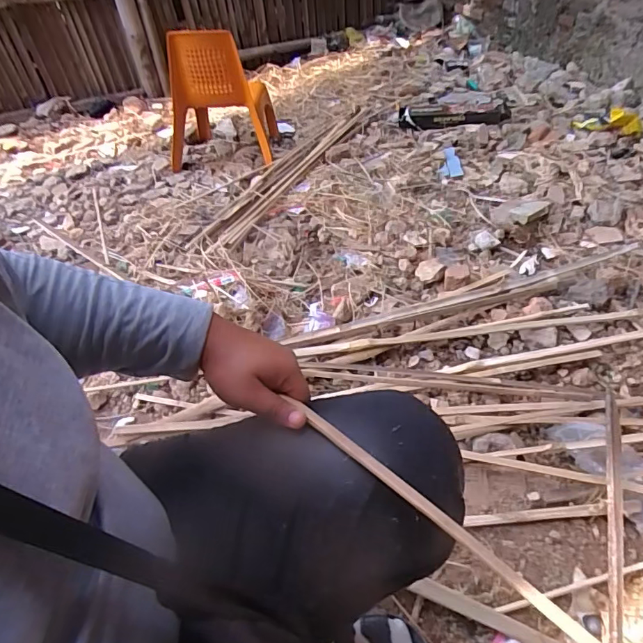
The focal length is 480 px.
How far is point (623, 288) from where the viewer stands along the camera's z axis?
1.10 m

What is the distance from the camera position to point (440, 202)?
1399 mm

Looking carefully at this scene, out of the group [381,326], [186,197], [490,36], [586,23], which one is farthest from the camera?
[490,36]

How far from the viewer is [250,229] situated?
4.296ft

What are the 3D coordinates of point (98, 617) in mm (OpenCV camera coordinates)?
(-130, 173, 280)

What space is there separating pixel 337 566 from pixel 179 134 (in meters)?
1.54

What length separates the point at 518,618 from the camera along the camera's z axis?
2.211 ft

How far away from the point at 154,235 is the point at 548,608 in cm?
125.0

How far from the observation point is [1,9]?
182.8 centimetres

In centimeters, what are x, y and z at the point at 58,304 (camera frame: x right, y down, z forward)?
(-23.1, -1.5, 42.1)

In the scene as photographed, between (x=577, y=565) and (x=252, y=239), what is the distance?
39.73 inches

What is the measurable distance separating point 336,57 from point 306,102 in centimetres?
36.9

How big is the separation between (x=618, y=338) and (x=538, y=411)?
30.1cm

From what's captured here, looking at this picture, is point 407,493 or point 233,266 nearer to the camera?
point 407,493

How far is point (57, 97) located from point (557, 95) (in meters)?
2.03

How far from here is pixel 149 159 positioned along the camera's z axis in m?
1.69

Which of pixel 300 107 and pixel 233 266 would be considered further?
pixel 300 107

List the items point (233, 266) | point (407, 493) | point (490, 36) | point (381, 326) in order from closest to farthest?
point (407, 493) < point (381, 326) < point (233, 266) < point (490, 36)

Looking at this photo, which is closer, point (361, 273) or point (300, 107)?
point (361, 273)

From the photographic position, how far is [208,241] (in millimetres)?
1259

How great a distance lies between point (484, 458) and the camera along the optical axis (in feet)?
2.62

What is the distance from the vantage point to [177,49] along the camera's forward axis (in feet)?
4.63

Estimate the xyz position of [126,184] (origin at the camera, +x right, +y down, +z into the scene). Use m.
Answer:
(-0.637, -0.446, 1.563)
